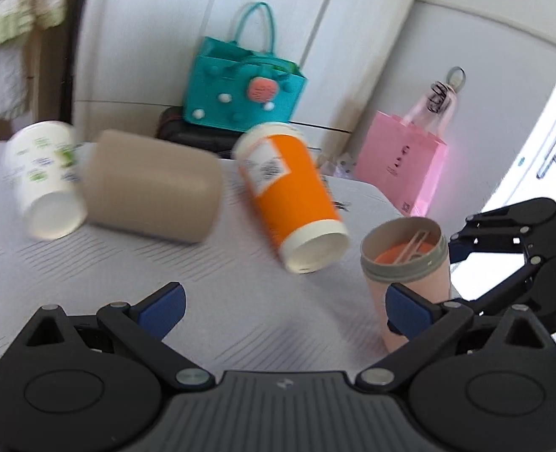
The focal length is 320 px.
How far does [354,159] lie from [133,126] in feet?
2.676

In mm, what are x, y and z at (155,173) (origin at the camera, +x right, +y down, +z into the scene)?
(-87, -36, 208)

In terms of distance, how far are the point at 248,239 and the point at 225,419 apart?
242mm

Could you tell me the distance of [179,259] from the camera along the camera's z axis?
0.239 metres

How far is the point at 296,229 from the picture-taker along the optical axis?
0.248 meters

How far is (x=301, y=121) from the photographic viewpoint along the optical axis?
1.089 metres

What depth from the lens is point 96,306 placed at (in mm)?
181

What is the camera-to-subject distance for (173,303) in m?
0.130

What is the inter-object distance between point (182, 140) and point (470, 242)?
2.301ft

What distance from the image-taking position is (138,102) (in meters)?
0.812

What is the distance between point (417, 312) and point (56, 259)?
0.762ft

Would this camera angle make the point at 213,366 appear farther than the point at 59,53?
No

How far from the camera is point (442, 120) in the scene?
813mm

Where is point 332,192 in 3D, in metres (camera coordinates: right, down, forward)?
(0.071, -0.043, 0.409)

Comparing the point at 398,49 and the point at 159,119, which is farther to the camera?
the point at 398,49

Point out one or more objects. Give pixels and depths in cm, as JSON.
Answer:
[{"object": "tan cup", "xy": [152, 187], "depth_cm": 20.8}, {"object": "teal bag", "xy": [241, 77], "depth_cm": 68.8}, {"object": "pale striped cover", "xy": [67, 289], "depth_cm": 17.9}, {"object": "pink bag", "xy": [401, 171], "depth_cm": 90.4}, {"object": "orange cup", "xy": [291, 196], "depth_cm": 26.2}]

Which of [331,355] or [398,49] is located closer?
[331,355]

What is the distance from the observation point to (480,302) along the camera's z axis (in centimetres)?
14.8
